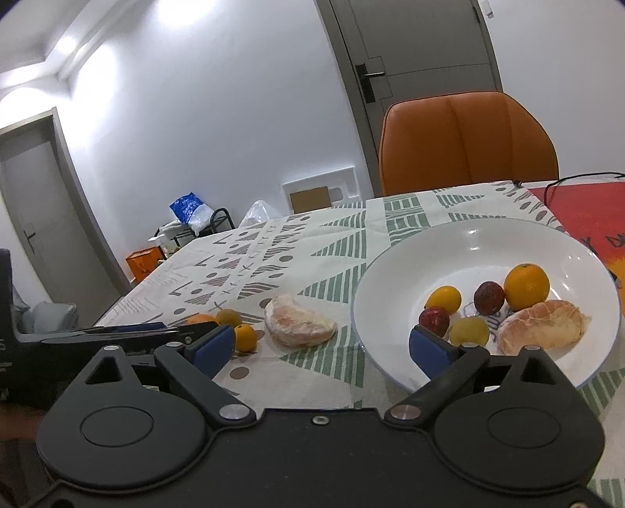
Which is the far one, the point at (137,256) or the point at (497,267)?
The farther one is the point at (137,256).
Measure the straight-line distance from the point at (414,15) to the point at (232,129). Measure in metres.
They're about 1.30 m apart.
distance from camera to the point at (120,252)? Measure in metres.
The camera is 2.36 m from the point at (120,252).
From the viewpoint of this shot, is the point at (81,195) under 0.9 m away? (Y/N)
N.
Distance between the point at (120,252) and the point at (193,259) please
Measure in metres.
That's roughly 2.51 m.
